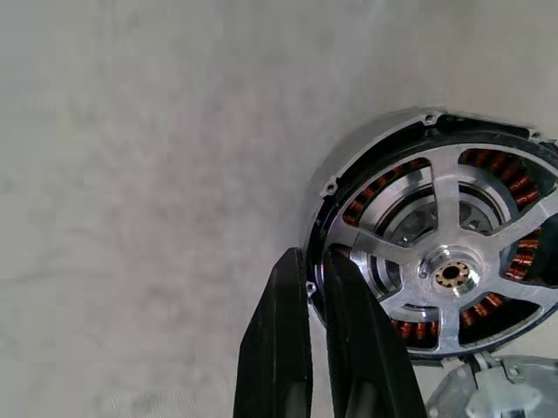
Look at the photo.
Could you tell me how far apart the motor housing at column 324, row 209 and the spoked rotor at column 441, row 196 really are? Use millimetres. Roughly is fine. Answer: about 30 mm
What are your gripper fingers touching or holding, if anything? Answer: They are at the rim of the round metal motor part, seemingly pinching its edge.
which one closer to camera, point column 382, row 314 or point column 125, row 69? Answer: point column 382, row 314
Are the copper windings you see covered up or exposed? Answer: Partly exposed between the spokes
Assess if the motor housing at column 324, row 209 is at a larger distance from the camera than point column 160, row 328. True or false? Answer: false
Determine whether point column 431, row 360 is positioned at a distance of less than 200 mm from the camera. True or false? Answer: true
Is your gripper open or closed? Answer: It is nearly closed, with only a narrow gap between the fingertips.
